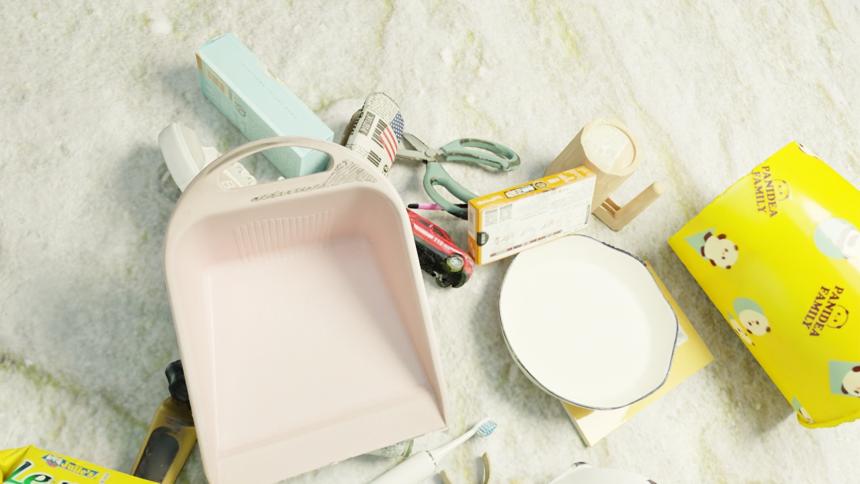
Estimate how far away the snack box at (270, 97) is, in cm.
69.4
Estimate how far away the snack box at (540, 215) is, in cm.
68.8
